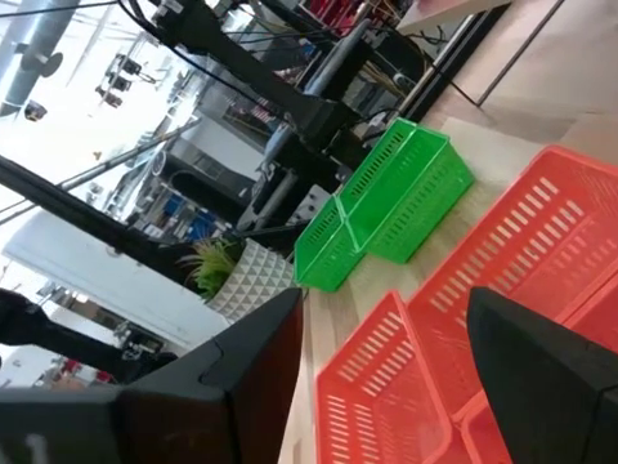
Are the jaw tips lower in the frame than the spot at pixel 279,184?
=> yes
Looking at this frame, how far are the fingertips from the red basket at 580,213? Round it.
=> 10 in
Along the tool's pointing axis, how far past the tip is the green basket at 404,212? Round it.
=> 14 in
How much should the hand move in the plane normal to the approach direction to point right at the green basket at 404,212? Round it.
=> 2 in right, 3 in down
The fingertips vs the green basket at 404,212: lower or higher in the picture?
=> lower
